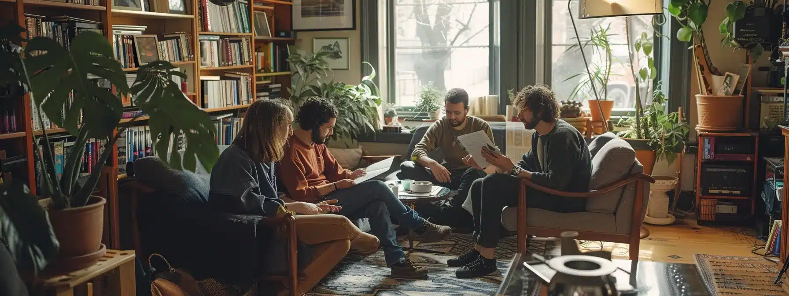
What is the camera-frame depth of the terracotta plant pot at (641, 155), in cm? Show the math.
Opposite edges: (626, 137), (650, 174)
Actual span parallel to the image plane ≈ 31.5 cm
Span in pixels = √((650 − 626)² + (174 − 137)²) = 44 px
Focal length ≈ 720 px
Depth = focal length × actual span ÷ span in pixels = 720 × 31.5 ÷ 44 = 515.5 cm
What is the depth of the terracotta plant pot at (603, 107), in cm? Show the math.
Opposite edges: (588, 102), (613, 102)
Actual span parallel to the image plane ≈ 20.1 cm
Span in pixels = 613 − 588 = 25 px
Depth = focal length × actual span ÷ span in pixels = 720 × 20.1 ÷ 25 = 578.9 cm
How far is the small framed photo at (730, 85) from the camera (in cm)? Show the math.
Opposite edges: (732, 73), (726, 95)
Actual span parallel to the image plane ≈ 16.7 cm
Span in pixels = √((732 − 726)² + (95 − 73)²) = 23 px
Depth = focal length × actual span ÷ span in pixels = 720 × 16.7 ÷ 23 = 522.8 cm
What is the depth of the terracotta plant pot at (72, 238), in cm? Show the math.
Opposite edges: (90, 196), (90, 266)
Actual span parallel to the image plane ≈ 22.0 cm
Span in pixels = 266 − 196 = 70 px
Depth = focal length × actual span ÷ span in pixels = 720 × 22.0 ÷ 70 = 226.3 cm
